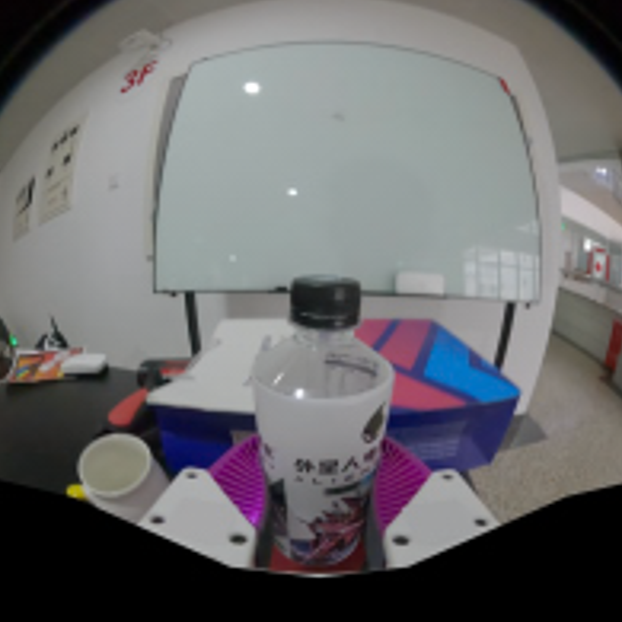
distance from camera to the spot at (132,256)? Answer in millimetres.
1194 mm
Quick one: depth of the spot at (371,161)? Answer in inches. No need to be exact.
26 in
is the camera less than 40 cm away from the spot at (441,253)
nope
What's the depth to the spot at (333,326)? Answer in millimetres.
96 mm
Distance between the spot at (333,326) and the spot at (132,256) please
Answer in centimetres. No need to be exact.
146 cm
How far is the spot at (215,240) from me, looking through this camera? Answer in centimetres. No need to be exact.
72 cm
